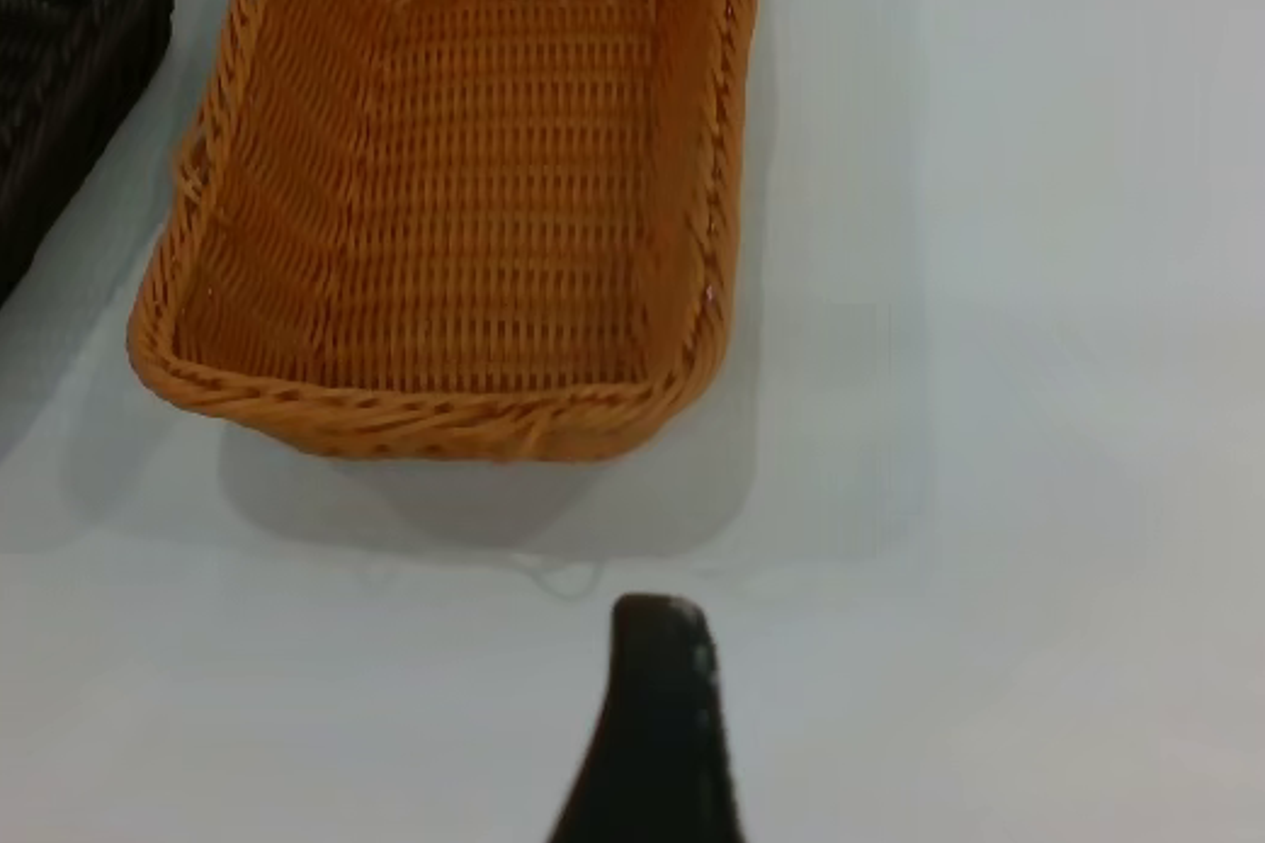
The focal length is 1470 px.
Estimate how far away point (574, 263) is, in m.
0.559
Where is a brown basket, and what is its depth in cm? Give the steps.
Pixel: (447, 239)
Endpoints: (206, 92), (741, 133)
Apparent span = √((741 − 206)² + (133 − 92)²) = 537 px
Actual span ≈ 19.1 cm
Distance from the camera = focal length × actual span ÷ apparent span = 1470 × 19.1 ÷ 537 = 52.3 cm
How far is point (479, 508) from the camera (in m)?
0.516
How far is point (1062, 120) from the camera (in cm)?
56.5
